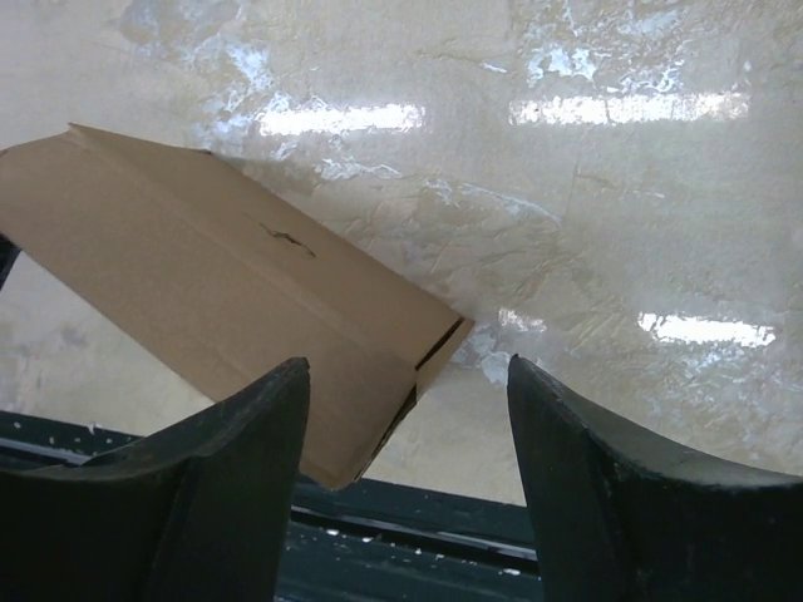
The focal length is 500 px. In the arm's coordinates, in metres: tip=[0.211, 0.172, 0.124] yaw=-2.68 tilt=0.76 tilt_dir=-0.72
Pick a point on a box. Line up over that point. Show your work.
Box: at (227, 282)
Spot straight below the gripper: (485, 305)
Error right in the picture ≈ -0.070 m
Error up in the picture ≈ 0.023 m
Picture right, in the arm's axes = (cos(yaw), sin(yaw)) = (cos(-2.68), sin(-2.68)) = (-0.895, -0.445)
Picture up, in the arm's axes = (-sin(yaw), cos(yaw)) = (0.445, -0.895)
Move = error right · picture right + error up · picture up = -0.070 · (-0.895, -0.445) + 0.023 · (0.445, -0.895) = (0.073, 0.011) m
New position = tip + move = (0.211, 0.172) + (0.073, 0.011) = (0.284, 0.183) m
Distance to move = √(0.073² + 0.011²) = 0.074 m
Lined up before moving (within 0.02 m)? 0.074 ≥ 0.02, so no
